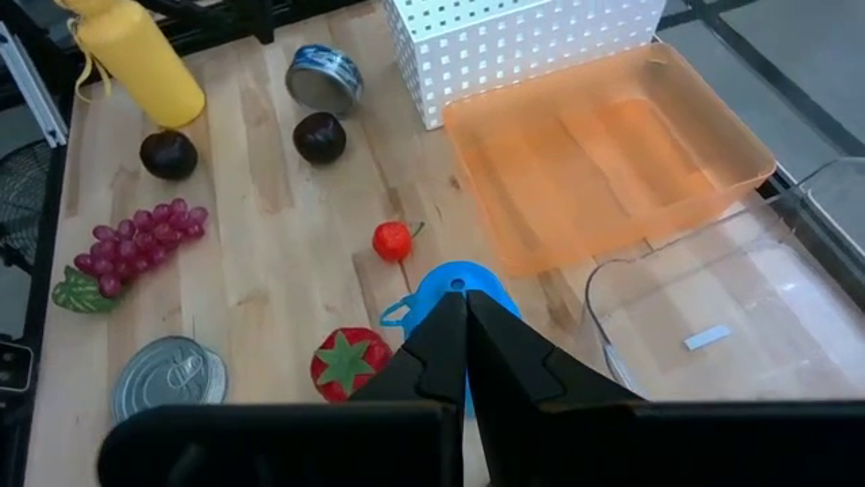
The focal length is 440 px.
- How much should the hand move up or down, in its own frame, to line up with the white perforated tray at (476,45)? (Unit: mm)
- 84mm up
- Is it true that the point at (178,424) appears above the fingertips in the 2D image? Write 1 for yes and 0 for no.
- 0
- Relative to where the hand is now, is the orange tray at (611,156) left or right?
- right
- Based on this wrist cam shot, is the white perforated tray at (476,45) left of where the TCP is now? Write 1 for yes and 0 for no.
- 0
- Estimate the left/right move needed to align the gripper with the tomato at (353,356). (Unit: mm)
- 70mm to the left
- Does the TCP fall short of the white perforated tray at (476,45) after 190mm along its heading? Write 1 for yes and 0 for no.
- 1
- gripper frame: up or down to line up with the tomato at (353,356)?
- down
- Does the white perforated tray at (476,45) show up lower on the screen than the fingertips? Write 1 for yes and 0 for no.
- 0
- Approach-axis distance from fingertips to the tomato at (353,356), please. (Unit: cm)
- 18.7cm
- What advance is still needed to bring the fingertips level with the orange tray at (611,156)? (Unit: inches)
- 15.0in
